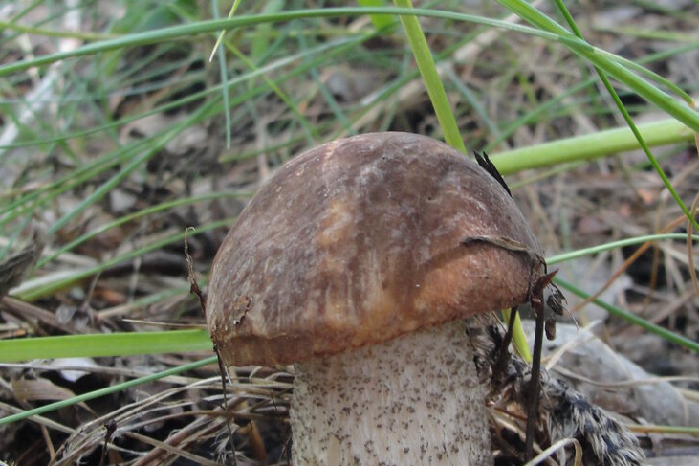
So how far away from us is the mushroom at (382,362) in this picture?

8 in

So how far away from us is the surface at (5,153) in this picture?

16 in

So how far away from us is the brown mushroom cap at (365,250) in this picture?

7 in

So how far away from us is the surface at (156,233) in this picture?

14 in

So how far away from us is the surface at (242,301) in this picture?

8 in

